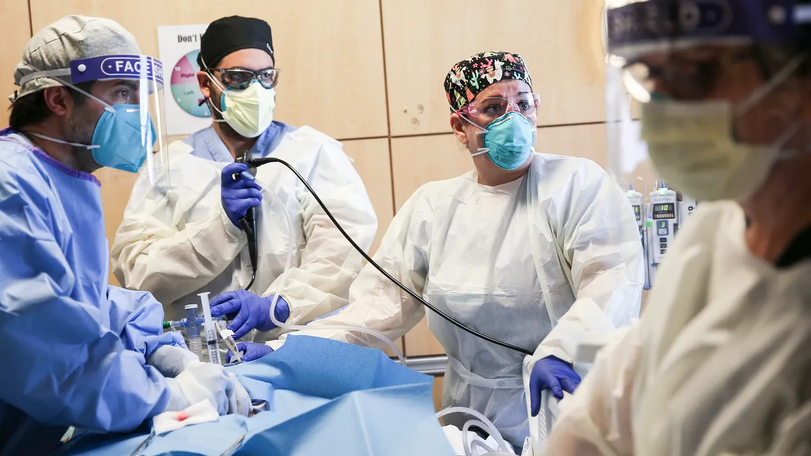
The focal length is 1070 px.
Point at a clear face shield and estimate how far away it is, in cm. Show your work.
Position in the image: (119, 115)
Edges: (90, 59), (151, 184)
Apparent size = √((151 − 90)² + (184 − 59)²) = 139 px
True size ≈ 21.9 cm
Distance = focal length × true size / apparent size = 1070 × 21.9 / 139 = 168.6 cm
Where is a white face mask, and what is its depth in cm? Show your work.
Position in the image: (709, 145)
Edges: (643, 138), (784, 145)
Apparent size = √((784 − 643)² + (145 − 138)²) = 141 px
True size ≈ 14.2 cm
Distance = focal length × true size / apparent size = 1070 × 14.2 / 141 = 107.8 cm
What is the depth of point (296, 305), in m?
2.228
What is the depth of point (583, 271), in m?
1.839
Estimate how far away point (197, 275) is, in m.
2.323
